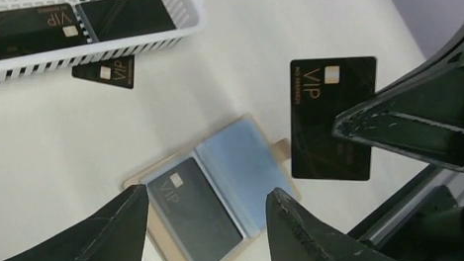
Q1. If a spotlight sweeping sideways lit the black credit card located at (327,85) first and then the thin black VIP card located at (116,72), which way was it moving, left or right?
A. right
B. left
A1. B

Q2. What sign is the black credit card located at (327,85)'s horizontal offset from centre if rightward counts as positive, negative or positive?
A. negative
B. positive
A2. B

